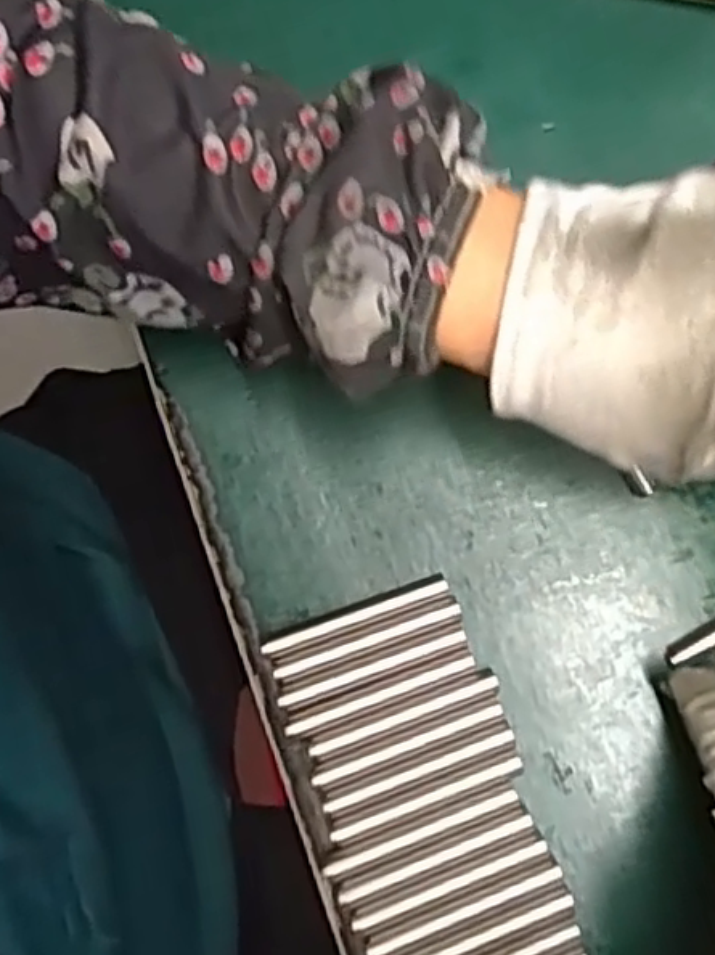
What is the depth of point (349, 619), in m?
0.291
